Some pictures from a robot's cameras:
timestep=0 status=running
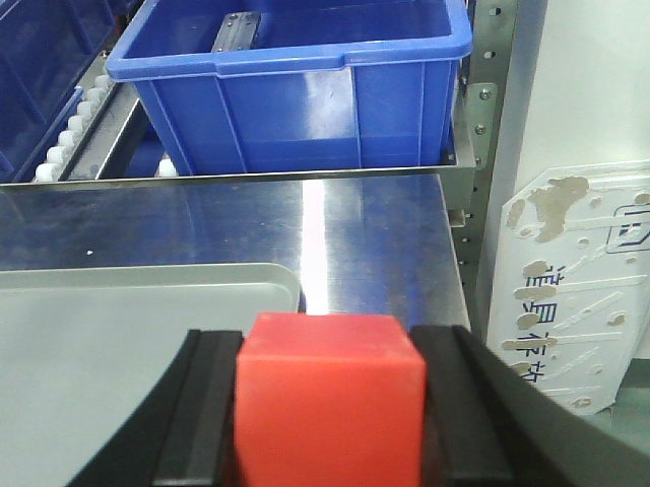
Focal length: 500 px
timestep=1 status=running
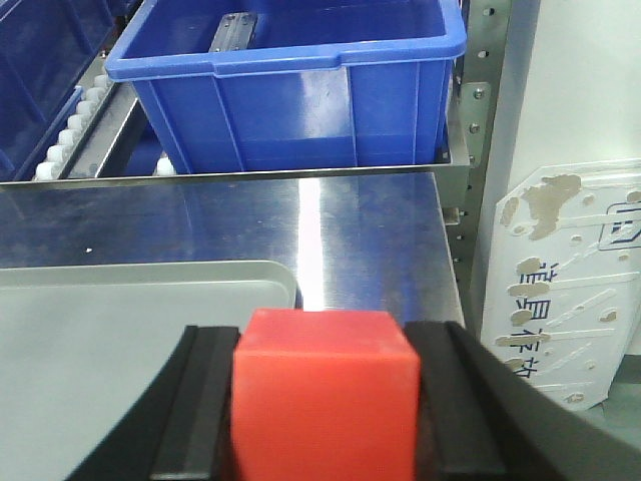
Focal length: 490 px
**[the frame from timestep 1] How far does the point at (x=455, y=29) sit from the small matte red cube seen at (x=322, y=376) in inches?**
approximately 18 inches

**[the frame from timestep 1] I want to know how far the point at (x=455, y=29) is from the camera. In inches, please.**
approximately 18 inches

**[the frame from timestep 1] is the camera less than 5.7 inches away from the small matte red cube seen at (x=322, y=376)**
yes

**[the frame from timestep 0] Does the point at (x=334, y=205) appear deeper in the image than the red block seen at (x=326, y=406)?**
yes

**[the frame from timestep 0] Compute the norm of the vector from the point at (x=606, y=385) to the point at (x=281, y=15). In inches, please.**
approximately 41 inches

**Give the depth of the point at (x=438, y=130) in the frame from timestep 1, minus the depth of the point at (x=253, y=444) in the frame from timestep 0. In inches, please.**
18 inches

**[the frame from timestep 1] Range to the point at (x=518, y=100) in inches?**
approximately 29 inches

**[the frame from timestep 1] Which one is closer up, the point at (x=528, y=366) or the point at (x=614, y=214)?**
the point at (x=614, y=214)

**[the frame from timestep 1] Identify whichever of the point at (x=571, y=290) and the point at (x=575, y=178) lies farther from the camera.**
the point at (x=571, y=290)

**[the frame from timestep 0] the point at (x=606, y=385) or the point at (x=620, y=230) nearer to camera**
the point at (x=620, y=230)

